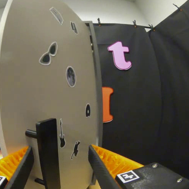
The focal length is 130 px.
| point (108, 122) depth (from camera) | 0.98 m |
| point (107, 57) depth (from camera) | 0.99 m |
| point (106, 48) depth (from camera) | 0.99 m |
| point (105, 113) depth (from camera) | 0.98 m |
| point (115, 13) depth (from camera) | 1.07 m |
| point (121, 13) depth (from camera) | 1.08 m |
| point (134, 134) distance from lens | 0.98 m |
